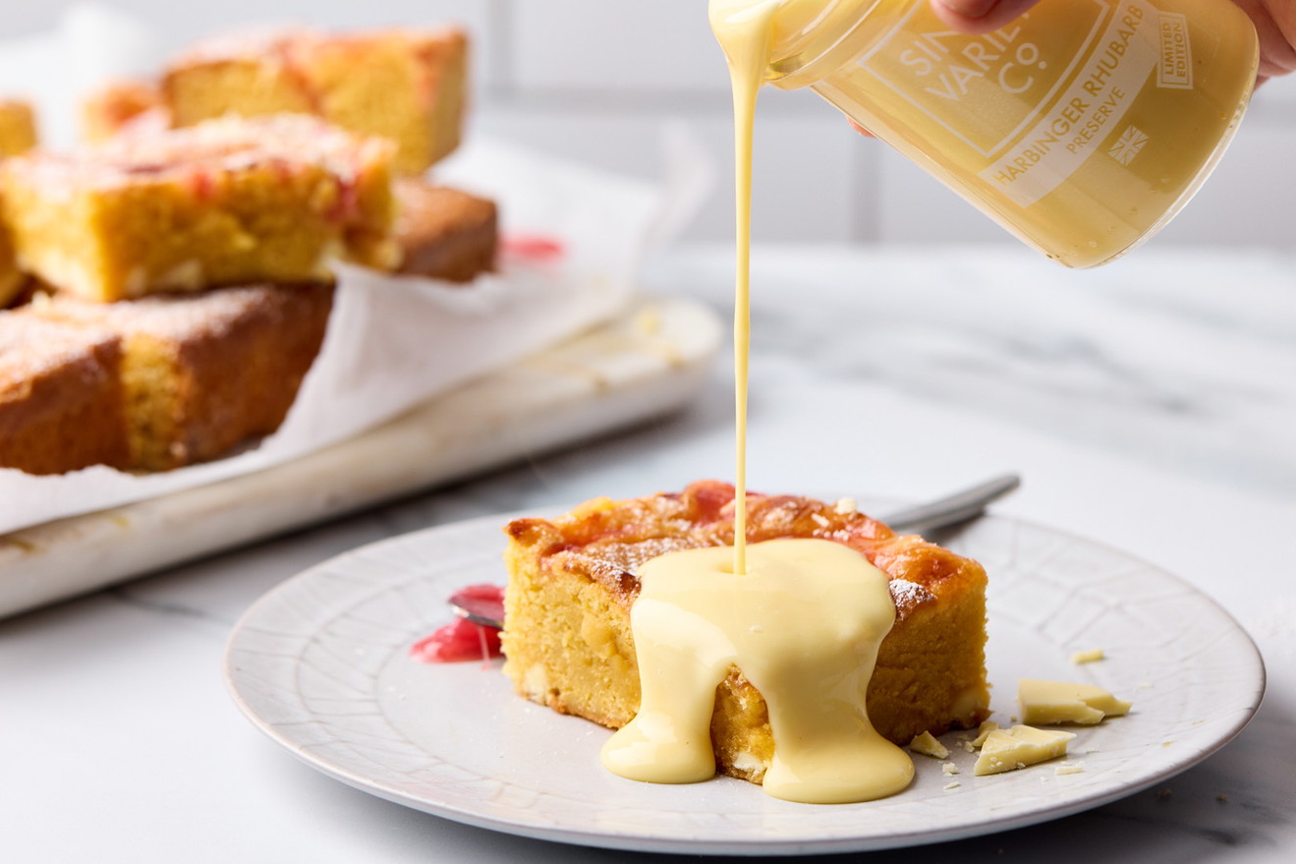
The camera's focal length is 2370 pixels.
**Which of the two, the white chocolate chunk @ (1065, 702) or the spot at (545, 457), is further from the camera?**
The spot at (545, 457).

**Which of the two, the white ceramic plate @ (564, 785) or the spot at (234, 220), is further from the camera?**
The spot at (234, 220).

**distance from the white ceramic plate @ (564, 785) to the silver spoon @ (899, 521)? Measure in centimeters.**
About 13.5 centimeters.

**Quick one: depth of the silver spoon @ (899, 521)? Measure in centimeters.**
About 54.0 centimeters.

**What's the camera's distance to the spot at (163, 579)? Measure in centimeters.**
About 57.6 centimeters.

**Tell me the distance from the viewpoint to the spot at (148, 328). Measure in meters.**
About 0.616 meters.

